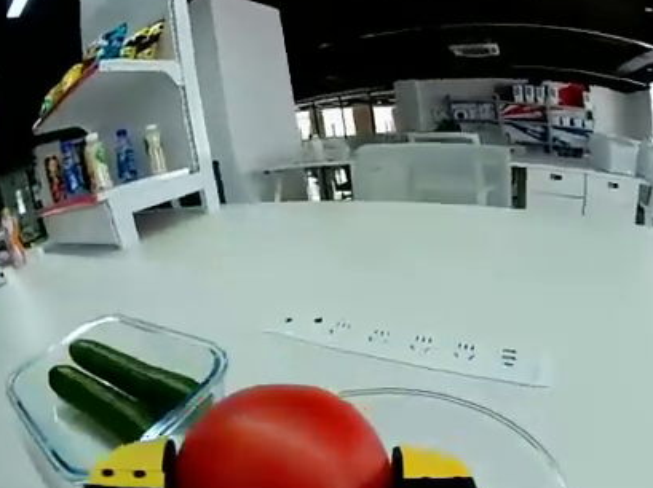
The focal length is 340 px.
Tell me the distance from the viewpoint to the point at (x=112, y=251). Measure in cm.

80.4 cm or so.

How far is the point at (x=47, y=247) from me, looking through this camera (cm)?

Depth: 111.0 cm.

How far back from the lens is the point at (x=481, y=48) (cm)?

The camera is 483.4 cm from the point at (x=481, y=48).

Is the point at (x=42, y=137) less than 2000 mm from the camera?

no

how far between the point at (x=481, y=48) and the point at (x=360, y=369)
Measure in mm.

Approximately 6481 mm.

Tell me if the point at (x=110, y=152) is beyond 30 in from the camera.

yes

